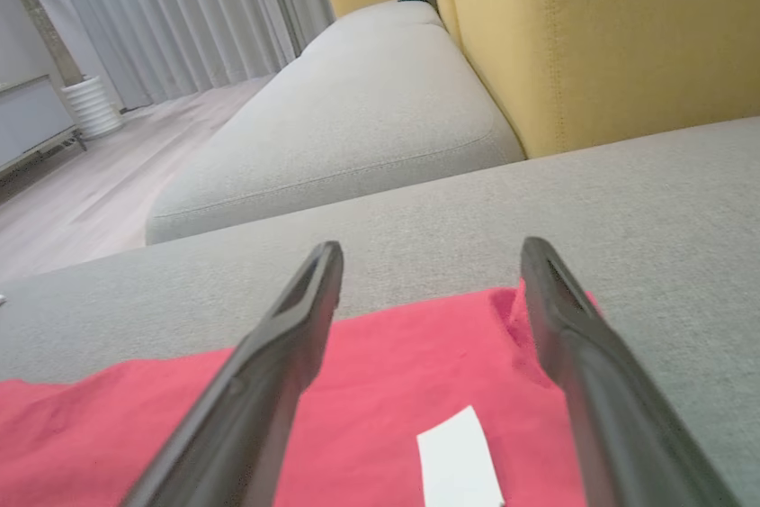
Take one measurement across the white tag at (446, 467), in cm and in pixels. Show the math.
Actual size ≈ 2.5 cm
Opposite edges: (421, 475), (490, 455)
Apparent size = sqrt((490 - 421)^2 + (475 - 455)^2) = 72 px
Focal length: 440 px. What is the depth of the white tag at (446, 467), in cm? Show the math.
Distance from the camera = focal length * actual size / apparent size = 440 * 2.5 / 72 = 15.3 cm
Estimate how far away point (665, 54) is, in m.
0.464
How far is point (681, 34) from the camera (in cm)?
45.4
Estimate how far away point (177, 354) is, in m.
0.264
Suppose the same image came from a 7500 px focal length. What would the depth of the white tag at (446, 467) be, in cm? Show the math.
Distance from the camera = focal length * actual size / apparent size = 7500 * 2.5 / 72 = 260.4 cm
